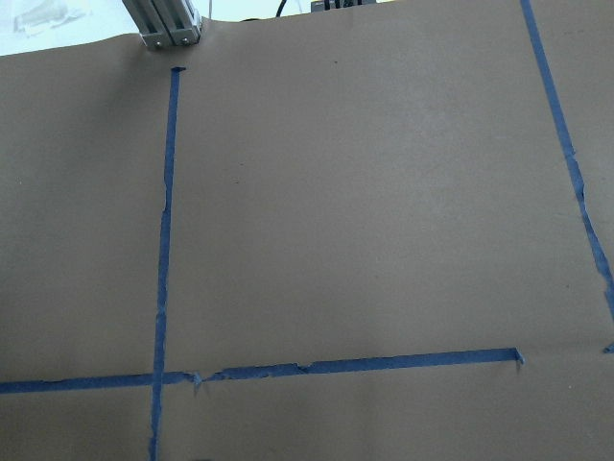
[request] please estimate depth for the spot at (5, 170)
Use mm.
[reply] 495 millimeters.
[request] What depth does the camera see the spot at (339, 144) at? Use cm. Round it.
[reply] 46 centimeters.
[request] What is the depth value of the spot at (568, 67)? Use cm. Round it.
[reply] 46 centimeters.
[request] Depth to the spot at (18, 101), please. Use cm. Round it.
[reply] 53 centimeters.
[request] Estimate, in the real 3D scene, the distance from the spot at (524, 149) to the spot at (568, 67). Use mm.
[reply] 111 millimeters.
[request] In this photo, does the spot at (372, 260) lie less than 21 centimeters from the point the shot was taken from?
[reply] No.
